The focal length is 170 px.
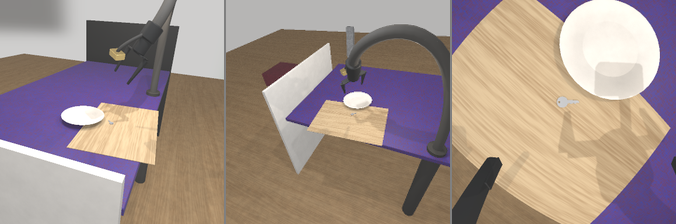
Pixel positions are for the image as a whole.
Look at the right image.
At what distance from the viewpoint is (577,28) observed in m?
0.284

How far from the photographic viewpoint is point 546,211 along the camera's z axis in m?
0.318

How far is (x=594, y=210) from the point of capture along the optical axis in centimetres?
32.7

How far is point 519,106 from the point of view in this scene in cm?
29.8

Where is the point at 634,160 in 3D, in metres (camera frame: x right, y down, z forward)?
(0.145, 0.104, 0.325)

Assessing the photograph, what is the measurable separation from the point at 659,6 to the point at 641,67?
183 millimetres

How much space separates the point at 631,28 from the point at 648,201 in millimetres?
401

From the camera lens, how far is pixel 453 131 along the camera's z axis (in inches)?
11.45

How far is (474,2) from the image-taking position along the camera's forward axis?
10.81 inches

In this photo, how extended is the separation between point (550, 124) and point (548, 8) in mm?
222

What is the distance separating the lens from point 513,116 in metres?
0.299

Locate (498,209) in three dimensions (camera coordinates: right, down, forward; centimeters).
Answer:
(-51.9, 72.8, 108.3)

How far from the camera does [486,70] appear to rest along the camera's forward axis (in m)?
0.288

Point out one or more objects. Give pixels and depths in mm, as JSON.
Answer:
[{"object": "plate", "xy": [609, 49], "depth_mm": 299}, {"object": "key", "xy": [565, 102], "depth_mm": 301}]

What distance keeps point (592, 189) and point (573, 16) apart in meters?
0.340
